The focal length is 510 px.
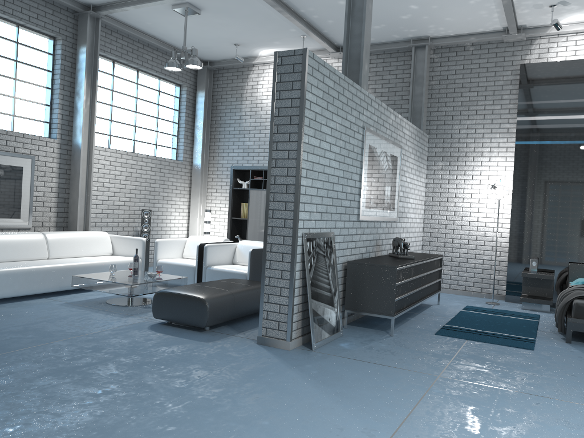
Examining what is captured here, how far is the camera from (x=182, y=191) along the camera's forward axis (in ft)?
32.4

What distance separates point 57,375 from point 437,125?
21.8 ft

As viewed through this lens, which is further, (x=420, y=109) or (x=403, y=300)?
(x=420, y=109)

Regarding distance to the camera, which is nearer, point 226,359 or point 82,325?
point 226,359

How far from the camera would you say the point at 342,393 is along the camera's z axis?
3.26m

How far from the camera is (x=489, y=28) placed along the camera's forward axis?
7440 mm

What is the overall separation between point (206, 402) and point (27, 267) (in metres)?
3.59

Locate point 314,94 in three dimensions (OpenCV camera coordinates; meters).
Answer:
(0.19, -1.07, 4.34)

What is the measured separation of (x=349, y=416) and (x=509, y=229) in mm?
5613

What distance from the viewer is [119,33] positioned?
8.27 metres

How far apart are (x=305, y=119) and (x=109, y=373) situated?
245 centimetres

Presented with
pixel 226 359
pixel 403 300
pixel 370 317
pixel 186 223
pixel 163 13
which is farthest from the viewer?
pixel 186 223

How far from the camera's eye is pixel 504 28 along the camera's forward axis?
24.2ft

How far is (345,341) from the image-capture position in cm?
458

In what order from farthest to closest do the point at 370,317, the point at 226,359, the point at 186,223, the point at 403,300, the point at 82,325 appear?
the point at 186,223
the point at 370,317
the point at 403,300
the point at 82,325
the point at 226,359

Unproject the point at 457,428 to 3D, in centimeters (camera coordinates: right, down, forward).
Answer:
(92, 116, 281)

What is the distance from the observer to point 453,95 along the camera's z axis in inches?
314

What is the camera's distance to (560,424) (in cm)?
295

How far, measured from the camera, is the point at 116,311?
529cm

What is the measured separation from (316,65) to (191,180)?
20.3 ft

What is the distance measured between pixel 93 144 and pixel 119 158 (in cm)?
86

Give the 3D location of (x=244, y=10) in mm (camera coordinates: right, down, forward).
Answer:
(-685, -3000, 7278)

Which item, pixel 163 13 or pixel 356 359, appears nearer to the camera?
pixel 356 359
